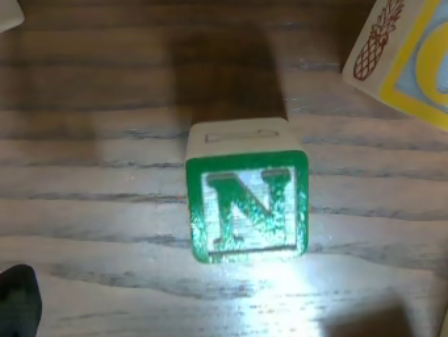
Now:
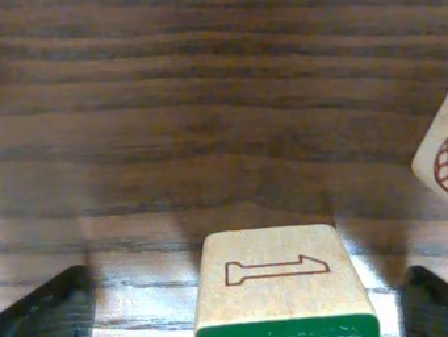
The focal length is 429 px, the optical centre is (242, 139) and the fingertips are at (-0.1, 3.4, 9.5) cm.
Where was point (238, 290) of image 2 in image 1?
[213, 144]
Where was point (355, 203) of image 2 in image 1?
[302, 102]
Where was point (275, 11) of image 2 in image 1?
out of view
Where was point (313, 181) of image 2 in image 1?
[271, 84]
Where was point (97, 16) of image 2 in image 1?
out of view
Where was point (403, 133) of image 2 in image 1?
[336, 49]
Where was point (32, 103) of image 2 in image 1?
[64, 21]
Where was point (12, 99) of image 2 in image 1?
[49, 18]
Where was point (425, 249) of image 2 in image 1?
[354, 139]
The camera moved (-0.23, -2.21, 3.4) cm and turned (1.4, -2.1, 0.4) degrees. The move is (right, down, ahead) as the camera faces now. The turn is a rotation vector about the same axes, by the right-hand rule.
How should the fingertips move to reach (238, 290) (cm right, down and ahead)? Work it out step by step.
In image 1: (213, 144)
Lens distortion: small
Corrected for the turn = (213, 144) rotated by (-1.4, 2.1, -0.4) degrees = (229, 155)
Shift in y = 155 - 290 = -135 px
Pixels from centre = 155 - 139 = 16 px
Depth = (focal length * move down - pixels from centre * move ahead) / shift = (429 * (-2.21) - 16 * 3.4) / (-135) = (-948.09 - 54.4) / (-135) = -1002.49 / (-135) = 7.4 cm
Right of the camera = (x - centre x) * depth / focal length = (238 - 242) * 7.4 / 429 = -0.1 cm
Down from the camera = (y - centre y) * depth / focal length = (290 - 139) * 7.4 / 429 = 2.6 cm
From the fingertips = (right, down, depth) - fingertips = (-0.1, 2.6, 7.4) - (-0.1, 3.4, 9.5) = (0.0, -0.8, -2.1) cm
Between the fingers? maybe
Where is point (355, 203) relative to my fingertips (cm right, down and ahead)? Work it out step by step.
In image 1: (302, 102)
Lens distortion: small
Corrected for the turn = (302, 102) rotated by (-1.4, 2.1, -0.4) degrees = (318, 112)
Shift in y = 112 - 203 = -91 px
Pixels from centre = 112 - 139 = -27 px
Depth = (focal length * move down - pixels from centre * move ahead) / shift = (429 * (-2.21) - (-27) * 3.4) / (-91) = (-948.09 - (-91.8)) / (-91) = -856.29 / (-91) = 9.4 cm
Right of the camera = (x - centre x) * depth / focal length = (355 - 242) * 9.4 / 429 = 2.5 cm
Down from the camera = (y - centre y) * depth / focal length = (203 - 139) * 9.4 / 429 = 1.4 cm
From the fingertips = (right, down, depth) - fingertips = (2.5, 1.4, 9.4) - (-0.1, 3.4, 9.5) = (2.6, -2.0, -0.1) cm
Between the fingers? no
